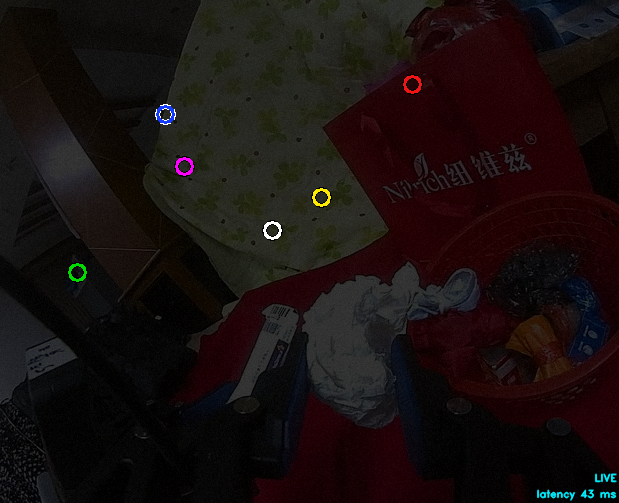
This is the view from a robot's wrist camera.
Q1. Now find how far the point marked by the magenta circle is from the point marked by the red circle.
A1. 4.0 feet.

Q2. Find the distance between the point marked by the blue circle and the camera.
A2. 4.3 feet.

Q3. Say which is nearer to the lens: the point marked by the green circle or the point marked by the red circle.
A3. The point marked by the red circle.

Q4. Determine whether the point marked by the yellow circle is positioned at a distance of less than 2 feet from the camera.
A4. No.

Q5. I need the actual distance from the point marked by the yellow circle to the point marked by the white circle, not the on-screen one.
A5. 0.7 feet.

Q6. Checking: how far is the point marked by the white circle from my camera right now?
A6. 4.1 feet.

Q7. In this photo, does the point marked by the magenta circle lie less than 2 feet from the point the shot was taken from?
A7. No.

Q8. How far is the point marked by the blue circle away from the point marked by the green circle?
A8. 12.0 feet.

